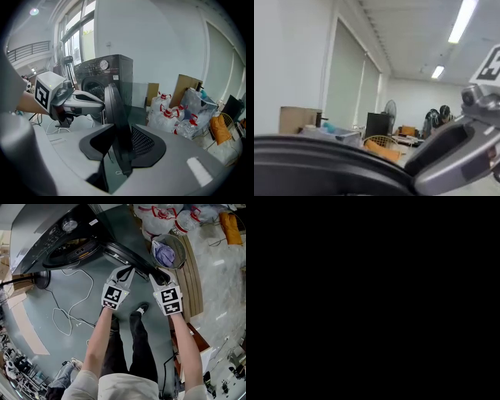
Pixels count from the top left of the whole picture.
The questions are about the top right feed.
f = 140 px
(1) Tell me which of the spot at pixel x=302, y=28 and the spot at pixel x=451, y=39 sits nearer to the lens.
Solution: The spot at pixel x=302, y=28
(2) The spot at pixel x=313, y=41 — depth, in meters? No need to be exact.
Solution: 1.5 m
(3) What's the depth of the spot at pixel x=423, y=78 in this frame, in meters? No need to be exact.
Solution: 5.7 m
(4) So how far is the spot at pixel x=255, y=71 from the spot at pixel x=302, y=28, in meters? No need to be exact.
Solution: 0.7 m
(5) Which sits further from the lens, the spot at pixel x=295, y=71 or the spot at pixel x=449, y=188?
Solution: The spot at pixel x=295, y=71
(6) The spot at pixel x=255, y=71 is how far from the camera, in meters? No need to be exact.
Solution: 0.8 m
